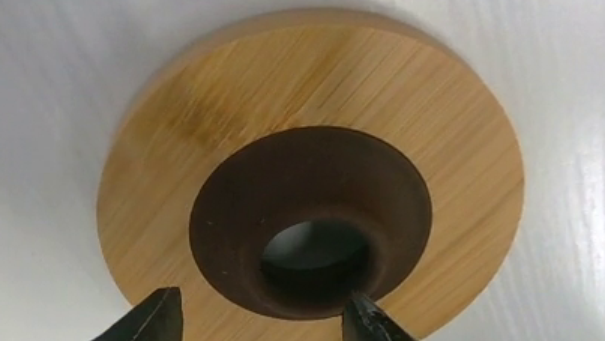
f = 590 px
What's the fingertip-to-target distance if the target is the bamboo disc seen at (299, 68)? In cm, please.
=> 6.0 cm
